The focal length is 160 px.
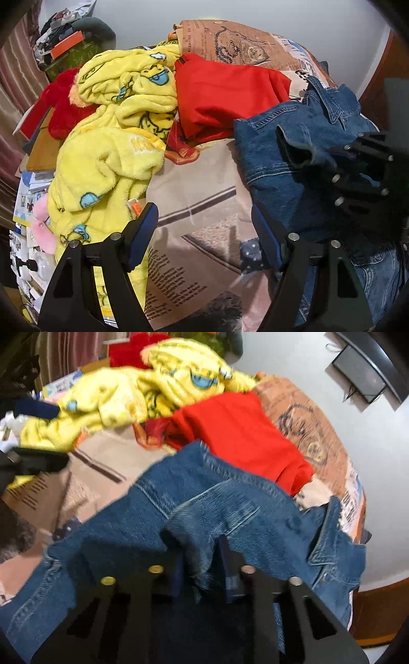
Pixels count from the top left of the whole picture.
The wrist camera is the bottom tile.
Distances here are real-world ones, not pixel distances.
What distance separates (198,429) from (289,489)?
155 mm

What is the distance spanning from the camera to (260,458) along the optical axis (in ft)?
0.74

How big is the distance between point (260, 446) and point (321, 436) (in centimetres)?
35.9

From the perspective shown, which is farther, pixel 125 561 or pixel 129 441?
pixel 129 441

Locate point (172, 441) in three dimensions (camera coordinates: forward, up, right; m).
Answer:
(0.241, 0.097, -0.044)

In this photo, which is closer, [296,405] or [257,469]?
[257,469]

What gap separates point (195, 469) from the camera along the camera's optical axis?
158 mm

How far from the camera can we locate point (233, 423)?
0.23m

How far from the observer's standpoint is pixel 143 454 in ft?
0.68

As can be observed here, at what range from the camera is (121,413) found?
0.19 m

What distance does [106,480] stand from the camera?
0.15 metres

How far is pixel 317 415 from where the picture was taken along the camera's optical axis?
0.38 meters

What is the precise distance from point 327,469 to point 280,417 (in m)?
0.20

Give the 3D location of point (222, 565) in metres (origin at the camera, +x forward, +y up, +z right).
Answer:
(0.080, -0.035, 0.013)

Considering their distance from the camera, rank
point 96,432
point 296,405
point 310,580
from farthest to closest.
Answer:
1. point 296,405
2. point 96,432
3. point 310,580

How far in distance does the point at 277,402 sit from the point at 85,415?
1.494 ft

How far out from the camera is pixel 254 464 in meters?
0.21
